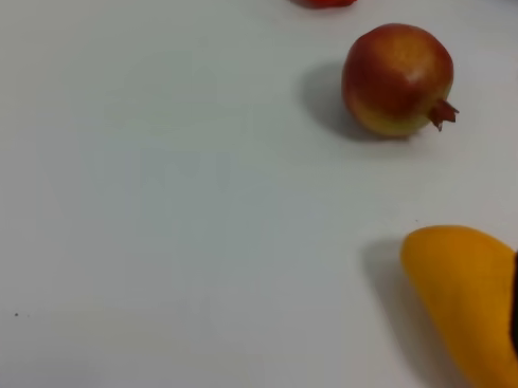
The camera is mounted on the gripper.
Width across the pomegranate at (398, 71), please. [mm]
70 mm
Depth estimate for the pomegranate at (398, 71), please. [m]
0.409 m
